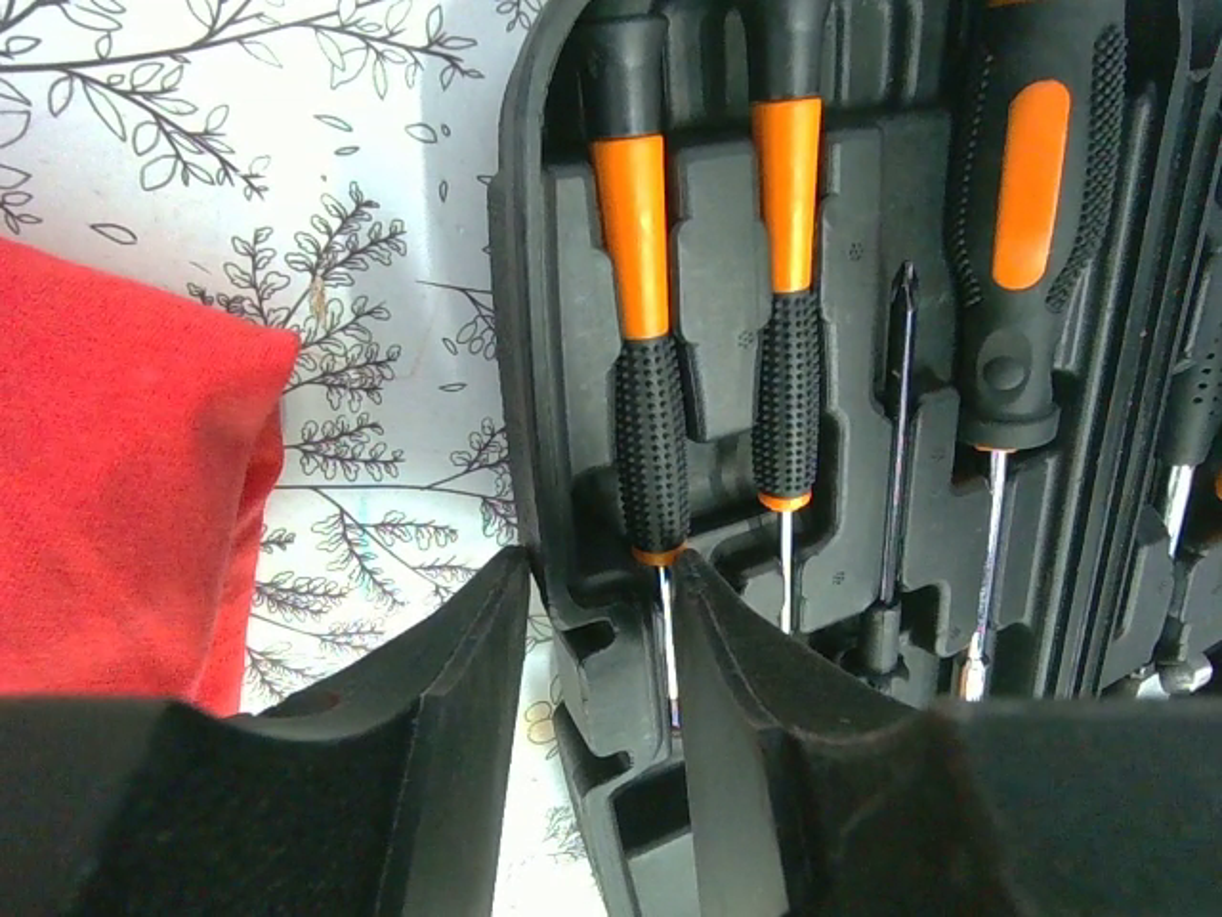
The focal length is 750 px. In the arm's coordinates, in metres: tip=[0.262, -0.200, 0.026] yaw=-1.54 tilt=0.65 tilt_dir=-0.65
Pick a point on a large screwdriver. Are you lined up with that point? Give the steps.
Large screwdriver: at (1033, 170)
Where the gripper would land, going straight down: (596, 563)
Offset right in the image ~ 0.085 m
Offset up in the image ~ 0.074 m
Image right, in the arm's axes = (cos(yaw), sin(yaw)) = (cos(-1.54), sin(-1.54)) = (0.031, -1.000)
Image up, in the arm's axes = (-sin(yaw), cos(yaw)) = (1.000, 0.031)
Move = offset right * image right + offset up * image up = 0.085 * (0.031, -1.000) + 0.074 * (1.000, 0.031) = (0.077, -0.083) m
Goal = tip + move = (0.262, -0.200) + (0.077, -0.083) = (0.339, -0.283) m
Length of the move = sqrt(0.077**2 + (-0.083)**2) = 0.113 m
Lined up (within 0.02 m)? 0.113 >= 0.02, so no
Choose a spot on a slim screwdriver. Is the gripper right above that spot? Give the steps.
Slim screwdriver: at (621, 62)
Where the gripper would land, going straight down: (596, 563)
Offset right in the image ~ 0.000 m
Offset up in the image ~ 0.088 m
Image right, in the arm's axes = (cos(yaw), sin(yaw)) = (cos(-1.54), sin(-1.54)) = (0.031, -1.000)
Image up, in the arm's axes = (-sin(yaw), cos(yaw)) = (1.000, 0.031)
Move = offset right * image right + offset up * image up = 0.000 * (0.031, -1.000) + 0.088 * (1.000, 0.031) = (0.088, 0.003) m
Goal = tip + move = (0.262, -0.200) + (0.088, 0.003) = (0.350, -0.197) m
Length of the move = sqrt(0.088**2 + 0.003**2) = 0.088 m
Lined up (within 0.02 m)? 0.088 >= 0.02, so no
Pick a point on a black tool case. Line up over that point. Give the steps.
Black tool case: at (1096, 606)
Where the gripper would land, going straight down: (596, 563)
Offset right in the image ~ 0.149 m
Offset up in the image ~ -0.041 m
Image right, in the arm's axes = (cos(yaw), sin(yaw)) = (cos(-1.54), sin(-1.54)) = (0.031, -1.000)
Image up, in the arm's axes = (-sin(yaw), cos(yaw)) = (1.000, 0.031)
Move = offset right * image right + offset up * image up = 0.149 * (0.031, -1.000) + (-0.041) * (1.000, 0.031) = (-0.036, -0.150) m
Goal = tip + move = (0.262, -0.200) + (-0.036, -0.150) = (0.226, -0.350) m
Length of the move = sqrt((-0.036)**2 + (-0.150)**2) = 0.154 m
Lined up before moving (within 0.02 m)? 0.154 >= 0.02, so no
